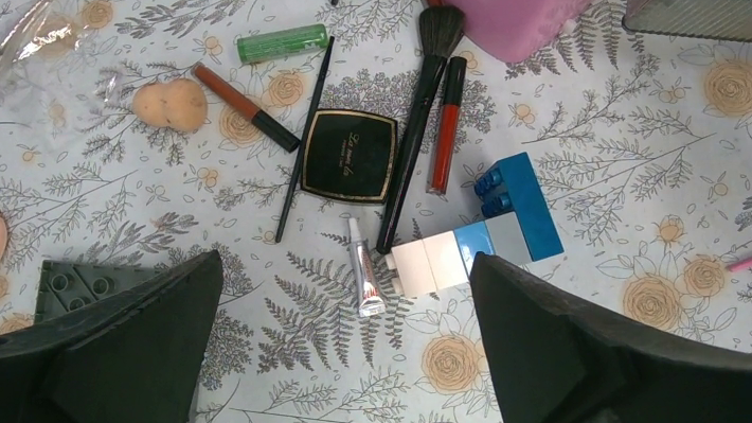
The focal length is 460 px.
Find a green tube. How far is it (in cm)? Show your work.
Pixel: (276, 43)
Edge pixels: (239, 52), (327, 34)
Apparent span = √((327 − 239)² + (52 − 34)²) = 90 px
True span ≈ 6.8 cm
Distance = focal length × true span ÷ apparent span = 460 × 6.8 ÷ 90 = 34.8 cm
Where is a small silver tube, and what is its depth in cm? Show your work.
Pixel: (368, 286)
Edge pixels: (360, 234), (372, 314)
Apparent span = √((372 − 360)² + (314 − 234)²) = 81 px
True span ≈ 5.7 cm
Distance = focal length × true span ÷ apparent span = 460 × 5.7 ÷ 81 = 32.4 cm
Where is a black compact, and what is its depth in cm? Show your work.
Pixel: (352, 139)
Edge pixels: (304, 148), (393, 163)
Apparent span = √((393 − 304)² + (163 − 148)²) = 90 px
True span ≈ 6.5 cm
Distance = focal length × true span ÷ apparent span = 460 × 6.5 ÷ 90 = 33.2 cm
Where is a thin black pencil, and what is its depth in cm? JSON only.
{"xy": [326, 58], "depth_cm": 35.3}
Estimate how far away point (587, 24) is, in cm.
34.6
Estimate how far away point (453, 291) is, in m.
0.327
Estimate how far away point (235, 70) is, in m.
0.361
